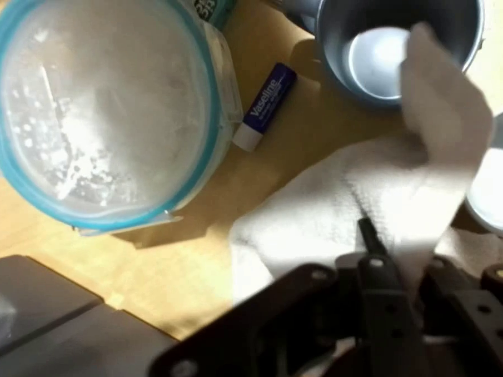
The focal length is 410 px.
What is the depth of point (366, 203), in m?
0.15
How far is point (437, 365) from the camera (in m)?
0.09
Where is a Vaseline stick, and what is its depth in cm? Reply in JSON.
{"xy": [266, 105], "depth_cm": 30.5}
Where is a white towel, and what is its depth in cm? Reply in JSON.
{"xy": [393, 183], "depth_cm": 14.9}
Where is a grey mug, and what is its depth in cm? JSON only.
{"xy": [373, 61], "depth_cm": 29.8}
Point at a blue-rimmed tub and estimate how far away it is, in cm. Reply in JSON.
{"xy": [104, 111], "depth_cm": 26.5}
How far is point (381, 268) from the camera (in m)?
0.12
